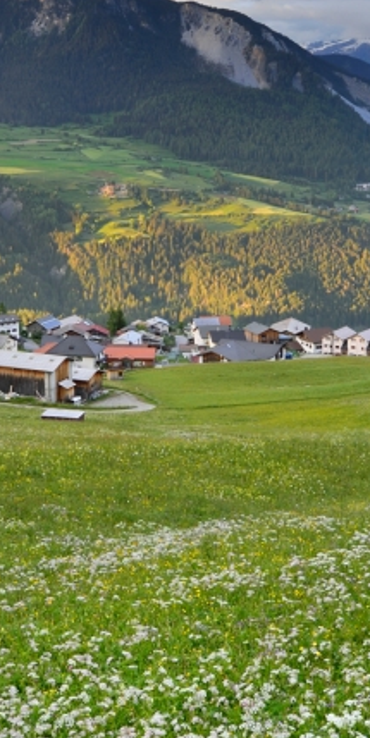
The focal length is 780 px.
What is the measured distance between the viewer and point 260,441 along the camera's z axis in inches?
2117

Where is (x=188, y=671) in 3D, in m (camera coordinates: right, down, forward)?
(0.07, 6.31, 17.15)

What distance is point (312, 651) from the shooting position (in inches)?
687

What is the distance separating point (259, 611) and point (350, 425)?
5808cm

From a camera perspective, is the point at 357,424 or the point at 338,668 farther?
the point at 357,424

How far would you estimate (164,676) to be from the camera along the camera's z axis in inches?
669

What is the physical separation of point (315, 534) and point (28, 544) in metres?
10.7

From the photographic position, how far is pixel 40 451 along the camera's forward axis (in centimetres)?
4766

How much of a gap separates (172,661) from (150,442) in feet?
128

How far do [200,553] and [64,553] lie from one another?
17.9ft

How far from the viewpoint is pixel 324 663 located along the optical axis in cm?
1716

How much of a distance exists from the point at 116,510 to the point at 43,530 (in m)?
4.49

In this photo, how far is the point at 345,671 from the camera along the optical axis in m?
16.3

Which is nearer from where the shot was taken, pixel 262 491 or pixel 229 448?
pixel 262 491

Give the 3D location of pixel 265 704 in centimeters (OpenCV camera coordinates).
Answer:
(152, 630, 1553)

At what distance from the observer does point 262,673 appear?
1679 centimetres

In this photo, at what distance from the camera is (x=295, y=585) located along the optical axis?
71.8 ft

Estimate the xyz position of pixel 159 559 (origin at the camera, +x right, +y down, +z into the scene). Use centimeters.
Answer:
(-86, 631, 2671)

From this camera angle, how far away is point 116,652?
18.8 meters

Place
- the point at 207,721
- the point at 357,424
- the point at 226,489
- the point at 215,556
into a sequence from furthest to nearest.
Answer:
the point at 357,424, the point at 226,489, the point at 215,556, the point at 207,721

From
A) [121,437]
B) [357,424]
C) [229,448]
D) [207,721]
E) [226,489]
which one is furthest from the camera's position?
[357,424]

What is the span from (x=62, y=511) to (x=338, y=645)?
19.6m

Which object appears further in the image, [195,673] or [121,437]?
[121,437]
